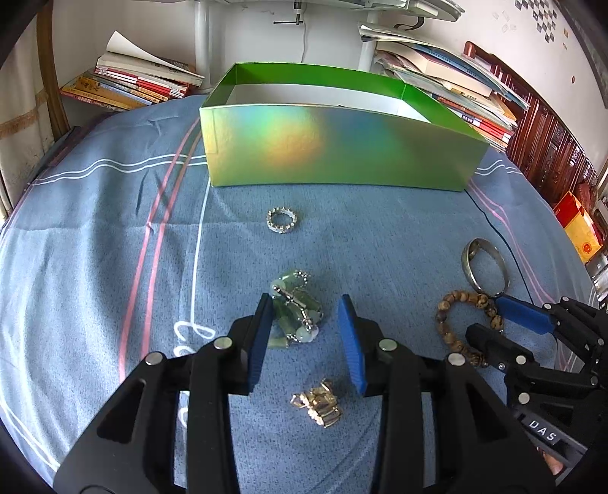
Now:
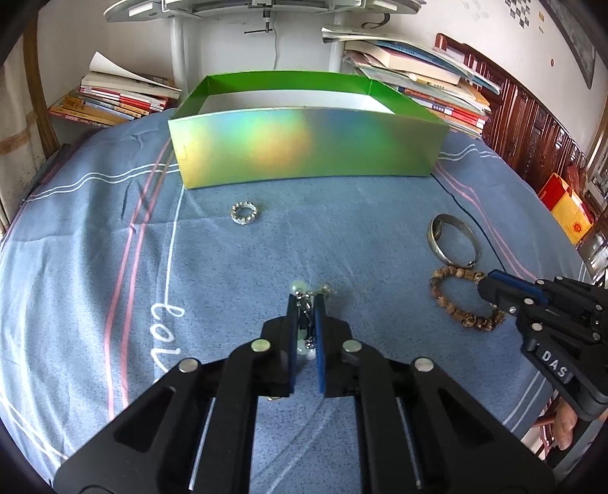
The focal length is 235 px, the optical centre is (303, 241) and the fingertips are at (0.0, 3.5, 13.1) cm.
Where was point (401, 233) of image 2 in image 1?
[441, 253]
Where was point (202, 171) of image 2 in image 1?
[234, 168]
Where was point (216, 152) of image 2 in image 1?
[250, 148]
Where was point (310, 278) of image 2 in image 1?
[356, 299]
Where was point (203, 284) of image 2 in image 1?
[237, 302]
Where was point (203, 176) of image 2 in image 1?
[234, 173]
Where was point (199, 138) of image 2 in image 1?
[233, 131]
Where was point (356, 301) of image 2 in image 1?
[401, 325]
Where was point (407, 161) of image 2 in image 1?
[442, 173]
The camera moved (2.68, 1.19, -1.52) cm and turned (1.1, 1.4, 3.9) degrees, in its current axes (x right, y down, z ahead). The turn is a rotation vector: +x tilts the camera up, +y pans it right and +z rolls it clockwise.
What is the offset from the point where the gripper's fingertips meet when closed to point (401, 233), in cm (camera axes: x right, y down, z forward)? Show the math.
In image 1: (441, 253)
Lens distortion: too large to triangulate
Depth ≈ 18.7 cm
Right of the camera ≈ 8.3 cm
Down from the camera ≈ -0.7 cm
Offset = (right, down, depth) - fingertips = (8.3, -0.7, 18.7) - (0.0, 3.5, 13.1) = (8.3, -4.2, 5.6) cm
Would the fingertips close on that exact spot? no
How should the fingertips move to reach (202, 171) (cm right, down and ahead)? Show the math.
In image 1: (234, 168)
Lens distortion: too large to triangulate
Depth ≈ 18.9 cm
Right of the camera ≈ -9.0 cm
Down from the camera ≈ -6.2 cm
Offset = (right, down, depth) - fingertips = (-9.0, -6.2, 18.9) - (0.0, 3.5, 13.1) = (-9.0, -9.7, 5.8) cm
Would the fingertips close on that exact spot? no
